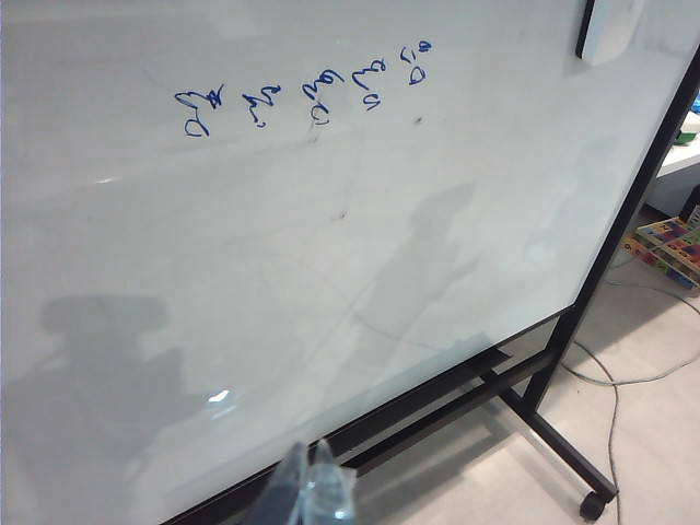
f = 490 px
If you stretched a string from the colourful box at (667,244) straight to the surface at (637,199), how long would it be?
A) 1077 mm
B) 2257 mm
A
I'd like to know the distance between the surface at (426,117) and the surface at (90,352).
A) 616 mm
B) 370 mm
B
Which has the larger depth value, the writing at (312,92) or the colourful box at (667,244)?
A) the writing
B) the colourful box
B
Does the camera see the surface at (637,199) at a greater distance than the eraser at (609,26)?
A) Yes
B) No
A
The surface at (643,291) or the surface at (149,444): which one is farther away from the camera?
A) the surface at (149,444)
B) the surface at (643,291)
B
